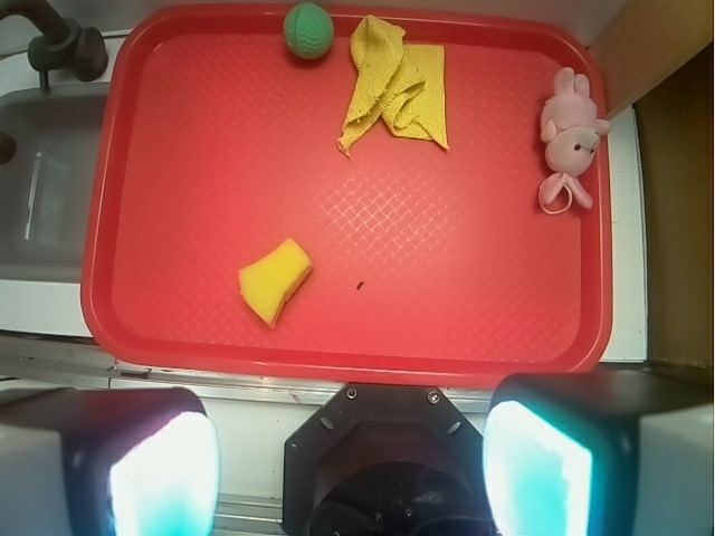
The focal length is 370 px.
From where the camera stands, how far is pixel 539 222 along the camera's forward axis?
0.962 feet

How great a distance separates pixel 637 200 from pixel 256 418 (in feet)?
1.203

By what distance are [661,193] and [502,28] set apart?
19.2 centimetres

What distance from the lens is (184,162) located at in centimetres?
29.8

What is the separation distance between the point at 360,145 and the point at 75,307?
0.268 metres

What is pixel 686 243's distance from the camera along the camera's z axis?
259 mm

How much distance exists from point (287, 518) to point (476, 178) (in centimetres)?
29.4

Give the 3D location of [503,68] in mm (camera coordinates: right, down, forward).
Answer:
(140, -176, 304)

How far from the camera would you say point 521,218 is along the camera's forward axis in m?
0.294

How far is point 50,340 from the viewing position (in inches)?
11.35

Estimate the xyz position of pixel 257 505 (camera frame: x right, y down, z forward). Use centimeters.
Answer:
(-6.4, 18.0, 27.6)

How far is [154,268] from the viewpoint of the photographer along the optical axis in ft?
0.954

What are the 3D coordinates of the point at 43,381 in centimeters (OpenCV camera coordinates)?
(-24.5, 8.9, 28.4)

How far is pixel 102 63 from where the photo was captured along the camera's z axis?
0.994 feet

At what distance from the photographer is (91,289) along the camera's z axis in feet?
0.910

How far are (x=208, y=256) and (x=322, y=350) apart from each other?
117 mm

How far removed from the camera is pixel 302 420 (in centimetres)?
28.2

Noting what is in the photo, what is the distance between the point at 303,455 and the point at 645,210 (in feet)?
1.132
